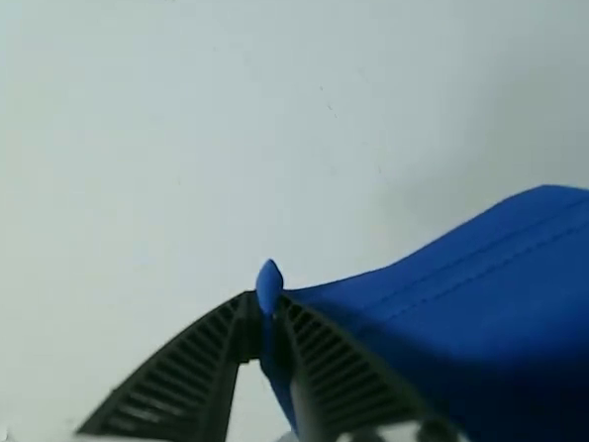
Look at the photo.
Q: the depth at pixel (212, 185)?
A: approx. 0.310 metres
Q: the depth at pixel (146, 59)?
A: approx. 0.269 metres
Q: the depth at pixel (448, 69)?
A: approx. 0.283 metres
